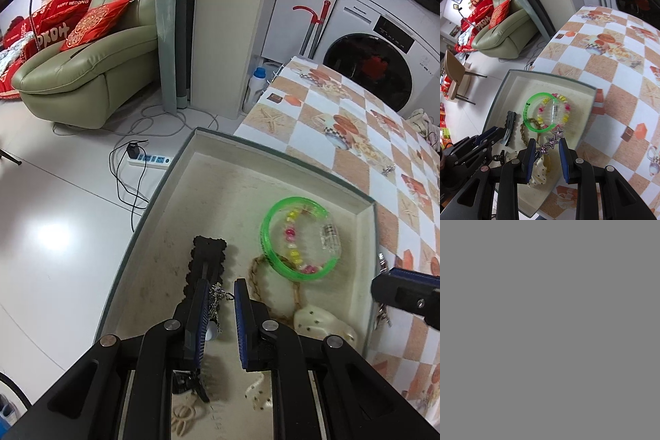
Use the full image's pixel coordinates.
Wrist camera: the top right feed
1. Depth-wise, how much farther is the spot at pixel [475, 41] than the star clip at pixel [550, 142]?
77.7 cm
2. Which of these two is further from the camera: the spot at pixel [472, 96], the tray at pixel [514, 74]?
The spot at pixel [472, 96]
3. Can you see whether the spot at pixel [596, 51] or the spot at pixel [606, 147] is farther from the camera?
The spot at pixel [596, 51]
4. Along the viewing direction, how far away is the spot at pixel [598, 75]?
19.3 cm
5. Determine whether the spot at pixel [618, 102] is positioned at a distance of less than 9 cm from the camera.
No
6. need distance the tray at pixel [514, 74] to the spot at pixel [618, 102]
25.1 cm
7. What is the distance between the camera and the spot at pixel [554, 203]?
15.7 cm
